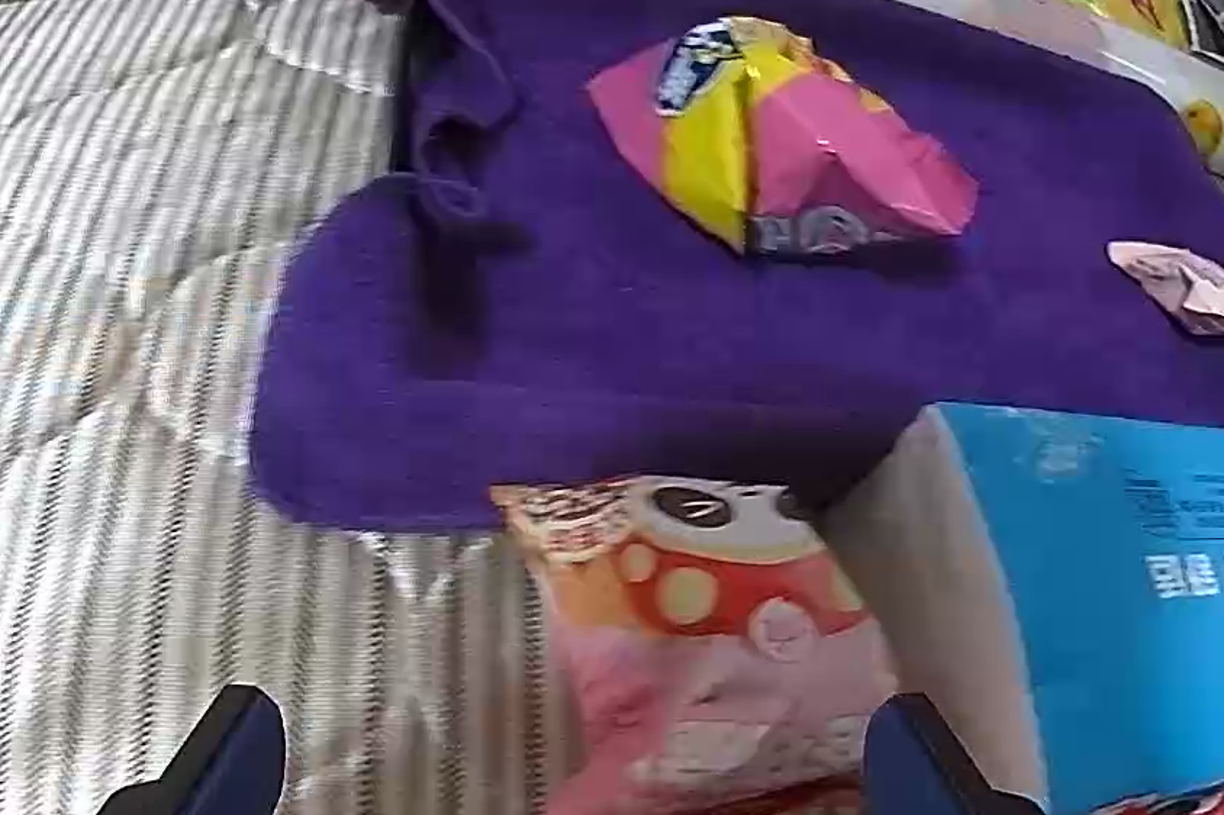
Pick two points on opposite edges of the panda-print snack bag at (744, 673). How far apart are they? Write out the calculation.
Physical size ≈ 5.5 cm
Edges: (571, 685), (891, 664)
Size in the image = √((891 - 571)² + (685 - 664)²) = 321 px
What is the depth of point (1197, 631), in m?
0.145
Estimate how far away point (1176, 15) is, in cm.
40.3
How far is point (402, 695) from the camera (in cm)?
17.3
